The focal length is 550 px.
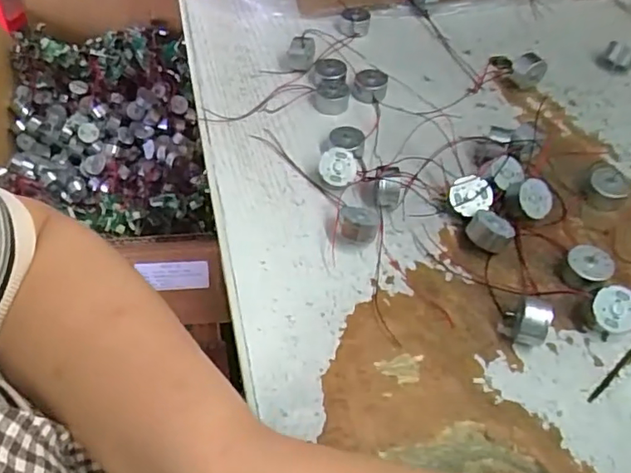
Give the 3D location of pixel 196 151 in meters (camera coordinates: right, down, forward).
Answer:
(-0.145, -0.104, 0.664)

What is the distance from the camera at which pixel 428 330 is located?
0.295 meters

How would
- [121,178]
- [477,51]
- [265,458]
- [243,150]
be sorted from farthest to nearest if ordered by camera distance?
[121,178]
[477,51]
[243,150]
[265,458]

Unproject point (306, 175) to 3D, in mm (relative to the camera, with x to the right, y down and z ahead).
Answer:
(-6, -40, 358)

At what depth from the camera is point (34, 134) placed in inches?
26.57

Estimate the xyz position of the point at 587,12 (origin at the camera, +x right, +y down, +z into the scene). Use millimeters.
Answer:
(227, -188, 482)

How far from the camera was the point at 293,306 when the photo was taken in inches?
11.76

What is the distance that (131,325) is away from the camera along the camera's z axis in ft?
0.765

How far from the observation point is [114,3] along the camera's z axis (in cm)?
72.6

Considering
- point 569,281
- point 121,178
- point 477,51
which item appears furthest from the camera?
point 121,178

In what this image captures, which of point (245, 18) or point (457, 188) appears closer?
point (457, 188)

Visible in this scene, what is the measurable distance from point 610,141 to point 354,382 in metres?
0.251

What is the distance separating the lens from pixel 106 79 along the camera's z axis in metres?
0.724

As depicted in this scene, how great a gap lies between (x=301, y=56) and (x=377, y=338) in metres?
0.231

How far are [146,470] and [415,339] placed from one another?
6.11 inches

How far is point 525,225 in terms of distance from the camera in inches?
13.29

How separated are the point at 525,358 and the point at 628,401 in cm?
4.8

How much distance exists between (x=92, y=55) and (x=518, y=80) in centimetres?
53.2

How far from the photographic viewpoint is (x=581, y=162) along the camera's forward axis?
0.375m

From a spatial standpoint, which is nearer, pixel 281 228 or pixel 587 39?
pixel 281 228

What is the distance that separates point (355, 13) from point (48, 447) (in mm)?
384

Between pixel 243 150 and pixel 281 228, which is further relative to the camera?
pixel 243 150

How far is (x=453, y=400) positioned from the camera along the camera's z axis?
0.896 ft
